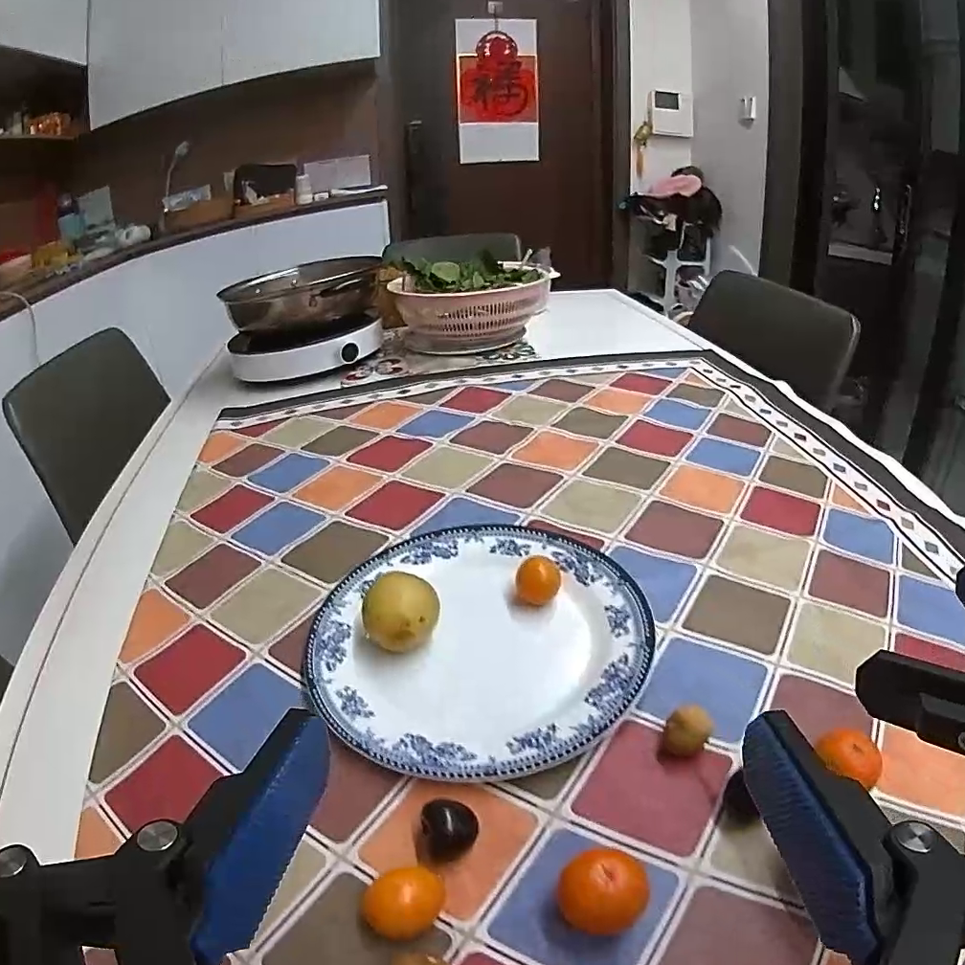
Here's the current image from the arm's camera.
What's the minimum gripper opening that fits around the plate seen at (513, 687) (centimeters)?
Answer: 21.3 centimeters
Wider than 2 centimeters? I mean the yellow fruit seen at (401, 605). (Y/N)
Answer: Y
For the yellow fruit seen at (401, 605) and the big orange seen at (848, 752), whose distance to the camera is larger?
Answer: the yellow fruit
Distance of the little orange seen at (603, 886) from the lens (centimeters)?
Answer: 21.1 centimeters
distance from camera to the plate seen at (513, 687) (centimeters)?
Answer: 33.6 centimeters
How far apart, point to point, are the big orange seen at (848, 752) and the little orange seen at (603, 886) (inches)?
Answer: 5.6 inches
